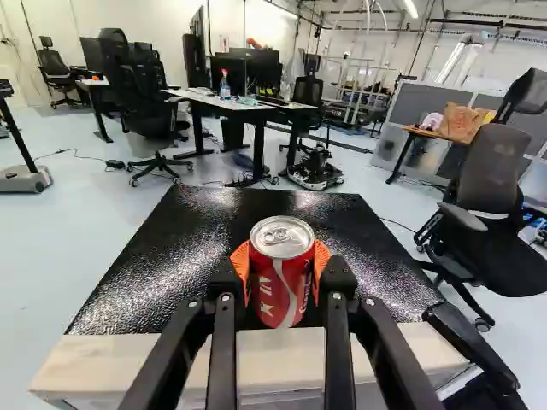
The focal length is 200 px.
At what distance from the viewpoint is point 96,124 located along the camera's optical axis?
11.476ft

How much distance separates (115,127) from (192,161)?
209.1 cm

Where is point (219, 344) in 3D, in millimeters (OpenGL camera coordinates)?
(-30, -64, -99)

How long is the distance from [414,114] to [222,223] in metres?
3.329

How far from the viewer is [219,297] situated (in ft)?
0.407

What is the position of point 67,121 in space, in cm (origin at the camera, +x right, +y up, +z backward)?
(-378.4, 163.3, -347.5)

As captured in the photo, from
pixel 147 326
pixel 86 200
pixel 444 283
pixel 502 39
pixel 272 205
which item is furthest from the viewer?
pixel 502 39

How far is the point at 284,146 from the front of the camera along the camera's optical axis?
11.439ft

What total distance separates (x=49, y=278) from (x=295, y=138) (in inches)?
92.00

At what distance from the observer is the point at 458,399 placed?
0.776 feet

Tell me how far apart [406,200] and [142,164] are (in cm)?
301.2

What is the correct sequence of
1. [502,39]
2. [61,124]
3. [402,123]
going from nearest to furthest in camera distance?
[402,123], [61,124], [502,39]

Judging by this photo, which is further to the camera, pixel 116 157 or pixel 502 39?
pixel 502 39

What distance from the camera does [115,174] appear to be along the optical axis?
2.098 m

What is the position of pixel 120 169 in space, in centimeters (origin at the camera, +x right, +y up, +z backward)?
(-176.5, 48.8, -220.7)

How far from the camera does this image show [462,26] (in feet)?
16.540

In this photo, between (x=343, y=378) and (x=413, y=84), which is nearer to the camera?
(x=343, y=378)

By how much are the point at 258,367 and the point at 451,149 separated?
352.1cm

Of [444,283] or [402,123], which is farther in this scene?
[402,123]

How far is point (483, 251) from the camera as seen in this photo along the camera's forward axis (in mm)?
983

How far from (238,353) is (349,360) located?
0.495 ft

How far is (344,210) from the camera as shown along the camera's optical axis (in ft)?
1.514

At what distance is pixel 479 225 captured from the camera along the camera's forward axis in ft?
2.767
